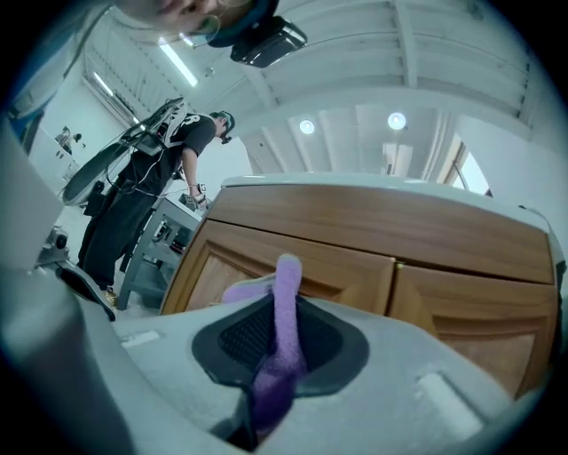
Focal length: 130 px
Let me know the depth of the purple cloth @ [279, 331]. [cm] about 9 cm
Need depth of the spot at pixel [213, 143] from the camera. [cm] about 259 cm
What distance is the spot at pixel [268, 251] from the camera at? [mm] about 141 mm
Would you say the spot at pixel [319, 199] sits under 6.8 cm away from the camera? no
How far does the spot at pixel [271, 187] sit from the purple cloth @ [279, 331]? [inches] about 7 in
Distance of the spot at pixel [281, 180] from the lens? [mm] about 189 mm
